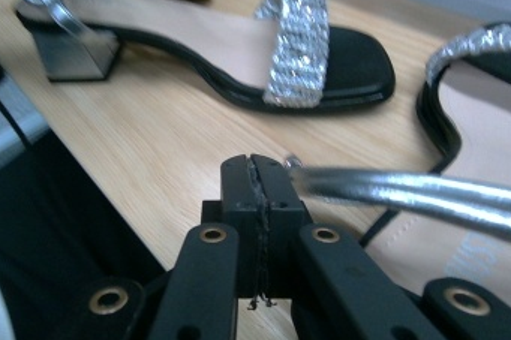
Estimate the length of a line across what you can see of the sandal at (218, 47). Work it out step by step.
True size ≈ 22.5 cm
Endpoints: (38, 47), (381, 47)
Size in the image = 381 - 38 = 343 px
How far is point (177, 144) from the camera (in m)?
0.192
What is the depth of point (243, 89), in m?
0.195
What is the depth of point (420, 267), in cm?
12.1
